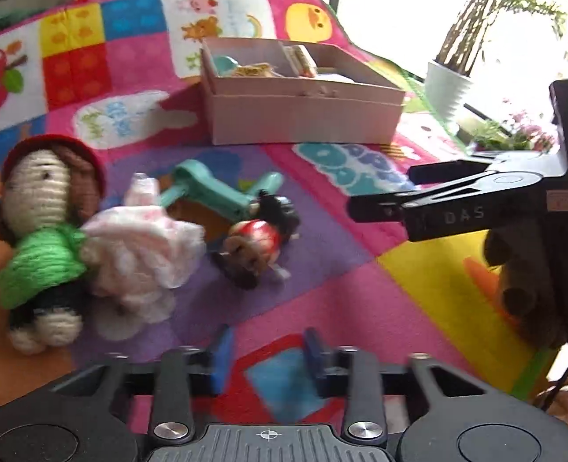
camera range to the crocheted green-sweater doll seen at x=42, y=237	140 millimetres
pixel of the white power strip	not in frame
